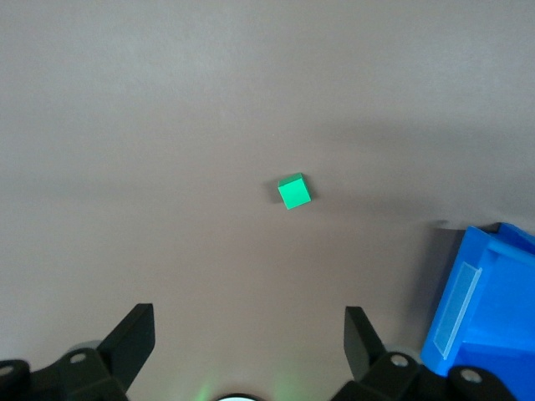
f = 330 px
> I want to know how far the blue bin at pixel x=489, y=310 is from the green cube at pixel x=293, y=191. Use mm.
Best guess: 382 mm.
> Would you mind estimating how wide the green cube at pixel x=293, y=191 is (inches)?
Maybe 1.5 in.
